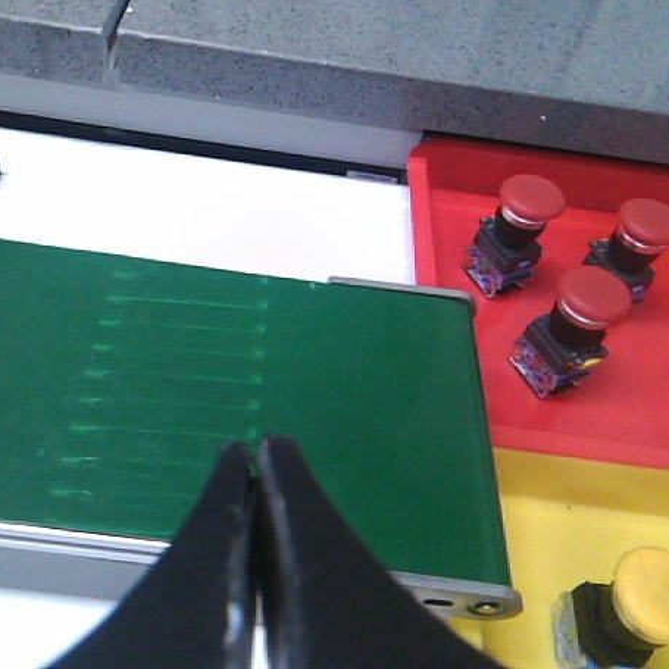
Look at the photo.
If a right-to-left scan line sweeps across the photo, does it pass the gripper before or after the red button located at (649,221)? After
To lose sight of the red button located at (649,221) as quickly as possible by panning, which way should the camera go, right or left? Left
